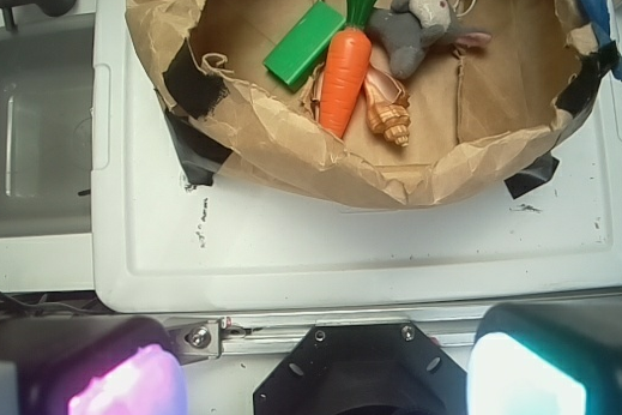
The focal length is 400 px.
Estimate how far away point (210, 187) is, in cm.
28.7
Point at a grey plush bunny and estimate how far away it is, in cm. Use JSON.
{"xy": [421, 20], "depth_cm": 25.5}
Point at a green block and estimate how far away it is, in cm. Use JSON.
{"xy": [290, 62], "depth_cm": 27.1}
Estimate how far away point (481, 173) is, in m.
0.17
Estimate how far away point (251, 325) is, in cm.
27.7
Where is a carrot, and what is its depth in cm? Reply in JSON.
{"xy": [349, 54], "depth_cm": 25.5}
